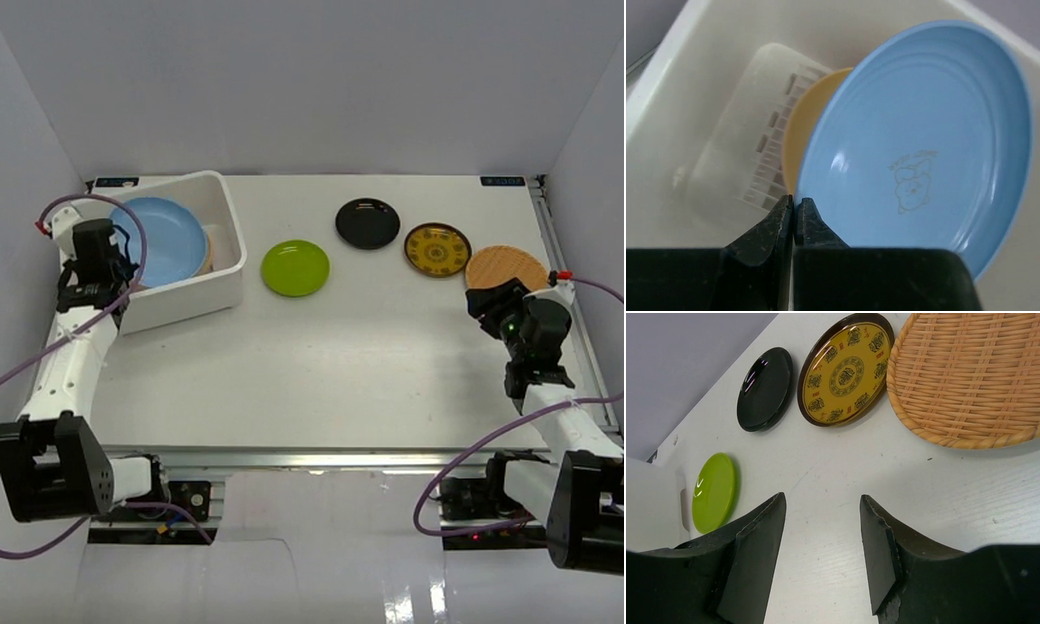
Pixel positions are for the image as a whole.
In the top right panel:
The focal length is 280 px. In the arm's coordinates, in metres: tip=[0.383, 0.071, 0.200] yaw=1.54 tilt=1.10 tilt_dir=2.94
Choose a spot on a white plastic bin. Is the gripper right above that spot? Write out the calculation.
White plastic bin: pixel (658, 105)
Spot straight below the gripper: (755, 214)
Offset right in the picture ≈ -0.079 m
Offset up in the picture ≈ 0.059 m
Picture right, in the arm's axes = (cos(yaw), sin(yaw)) = (cos(1.54), sin(1.54)) = (0.031, 1.000)
Picture up, in the arm's axes = (-sin(yaw), cos(yaw)) = (-1.000, 0.031)
Move = offset right × picture right + offset up × picture up = -0.079 × (0.031, 1.000) + 0.059 × (-1.000, 0.031) = (-0.061, -0.077) m
New position = tip + move = (0.383, 0.071) + (-0.061, -0.077) = (0.322, -0.006) m
Length of the move = √((-0.061)² + (-0.077)²) = 0.098 m
Lined up (within 0.02 m)? 0.098 ≥ 0.02, so no
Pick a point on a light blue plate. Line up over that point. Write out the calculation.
Light blue plate: pixel (919, 141)
Spot straight below the gripper: (755, 214)
Offset right in the picture ≈ 0.082 m
Offset up in the picture ≈ 0.043 m
Picture right, in the arm's axes = (cos(yaw), sin(yaw)) = (cos(1.54), sin(1.54)) = (0.031, 1.000)
Picture up, in the arm's axes = (-sin(yaw), cos(yaw)) = (-1.000, 0.031)
Move = offset right × picture right + offset up × picture up = 0.082 × (0.031, 1.000) + 0.043 × (-1.000, 0.031) = (-0.040, 0.083) m
New position = tip + move = (0.383, 0.071) + (-0.040, 0.083) = (0.343, 0.154) m
Length of the move = √((-0.040)² + 0.083²) = 0.092 m
Already lined up (within 0.02 m)? 0.092 ≥ 0.02, so no
